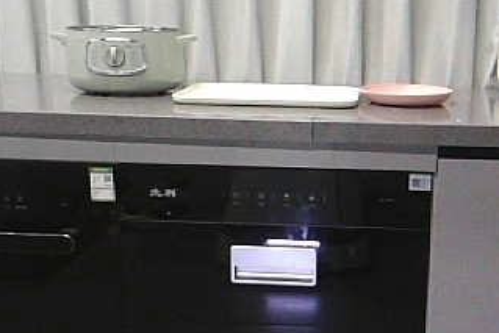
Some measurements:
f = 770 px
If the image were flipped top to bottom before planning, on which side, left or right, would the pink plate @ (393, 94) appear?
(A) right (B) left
(A)
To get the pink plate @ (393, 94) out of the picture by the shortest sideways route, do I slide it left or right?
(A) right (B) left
(A)
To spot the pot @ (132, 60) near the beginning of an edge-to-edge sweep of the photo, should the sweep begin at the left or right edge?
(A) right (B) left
(B)
